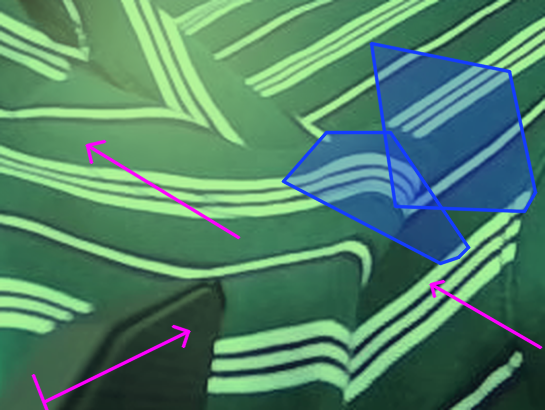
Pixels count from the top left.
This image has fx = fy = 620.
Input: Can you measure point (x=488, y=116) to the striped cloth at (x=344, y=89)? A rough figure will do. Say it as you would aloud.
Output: four centimetres
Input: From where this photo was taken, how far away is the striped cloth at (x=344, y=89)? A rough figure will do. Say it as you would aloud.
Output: seventeen centimetres
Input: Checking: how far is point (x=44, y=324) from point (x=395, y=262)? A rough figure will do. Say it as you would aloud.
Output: seven centimetres
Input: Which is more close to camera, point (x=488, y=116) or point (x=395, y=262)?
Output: point (x=395, y=262)
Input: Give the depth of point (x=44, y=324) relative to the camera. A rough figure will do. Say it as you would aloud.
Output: twelve centimetres
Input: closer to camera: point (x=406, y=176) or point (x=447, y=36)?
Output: point (x=406, y=176)
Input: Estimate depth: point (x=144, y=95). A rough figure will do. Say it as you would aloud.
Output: sixteen centimetres
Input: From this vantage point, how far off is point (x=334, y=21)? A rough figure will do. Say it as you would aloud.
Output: nineteen centimetres
